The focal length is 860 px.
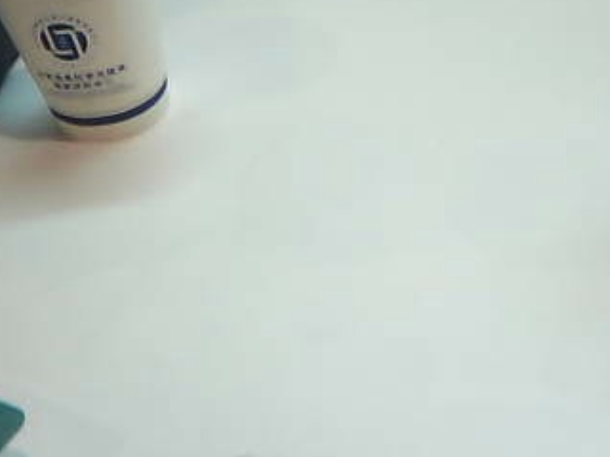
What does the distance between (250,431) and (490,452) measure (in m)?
0.073

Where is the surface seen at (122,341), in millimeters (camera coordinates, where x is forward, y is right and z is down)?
(306, -63, 39)

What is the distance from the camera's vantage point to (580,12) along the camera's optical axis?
42.3cm

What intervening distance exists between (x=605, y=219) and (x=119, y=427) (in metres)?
0.185

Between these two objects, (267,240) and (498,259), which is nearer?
(498,259)

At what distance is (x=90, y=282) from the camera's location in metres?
0.330

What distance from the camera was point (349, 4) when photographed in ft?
1.505

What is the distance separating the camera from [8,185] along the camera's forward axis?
379 millimetres

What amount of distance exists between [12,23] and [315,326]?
178 mm

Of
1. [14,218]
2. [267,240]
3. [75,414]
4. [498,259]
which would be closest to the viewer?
[75,414]

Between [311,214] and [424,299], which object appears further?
[311,214]

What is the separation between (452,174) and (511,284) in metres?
0.063

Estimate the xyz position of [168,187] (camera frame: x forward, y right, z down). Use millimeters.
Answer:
(365, -57, -17)

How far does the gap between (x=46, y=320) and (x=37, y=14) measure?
121mm

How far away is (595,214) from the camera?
0.320m

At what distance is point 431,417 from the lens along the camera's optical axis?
267 millimetres

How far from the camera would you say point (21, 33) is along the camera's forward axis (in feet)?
1.159

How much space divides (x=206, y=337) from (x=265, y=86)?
152mm

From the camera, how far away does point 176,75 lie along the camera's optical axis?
42.8cm

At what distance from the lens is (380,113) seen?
38.3 cm

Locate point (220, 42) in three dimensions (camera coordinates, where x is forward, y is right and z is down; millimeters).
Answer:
(447, -44, -97)

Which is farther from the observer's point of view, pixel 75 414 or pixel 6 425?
pixel 75 414

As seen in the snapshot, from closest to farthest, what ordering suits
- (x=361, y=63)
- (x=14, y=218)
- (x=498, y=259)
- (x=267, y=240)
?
(x=498, y=259)
(x=267, y=240)
(x=14, y=218)
(x=361, y=63)
